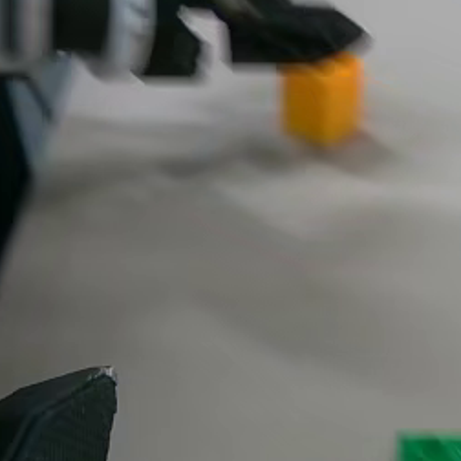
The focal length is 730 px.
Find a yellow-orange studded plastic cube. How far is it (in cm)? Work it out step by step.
Location: (319, 92)
Endpoints: (284, 99), (361, 99)
Span in the image = 361 - 284 = 77 px
Physical span ≈ 3.9 cm
Depth = focal length × physical span / span in the image = 730 × 3.9 / 77 = 37.0 cm
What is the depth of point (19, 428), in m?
0.07
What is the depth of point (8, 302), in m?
0.28
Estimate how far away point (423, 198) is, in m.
0.34
